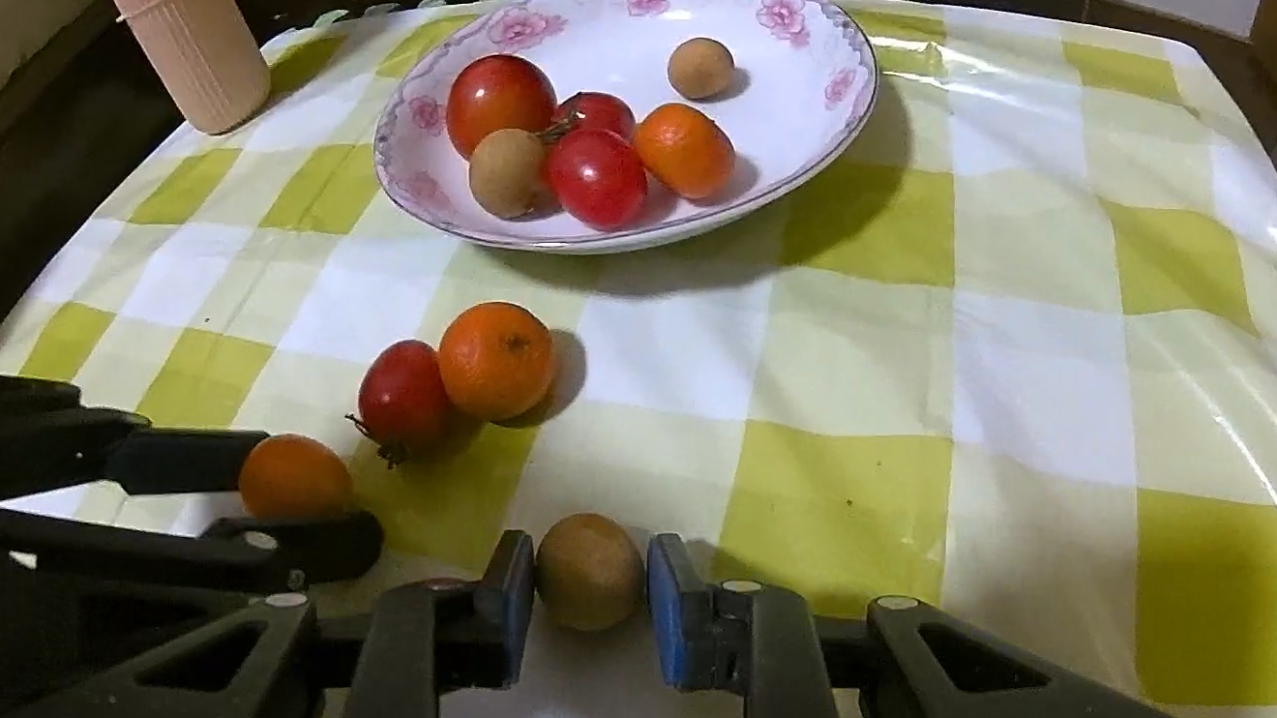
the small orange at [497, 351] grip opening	0.032 metres
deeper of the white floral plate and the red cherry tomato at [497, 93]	The white floral plate
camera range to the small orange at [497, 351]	0.194 metres
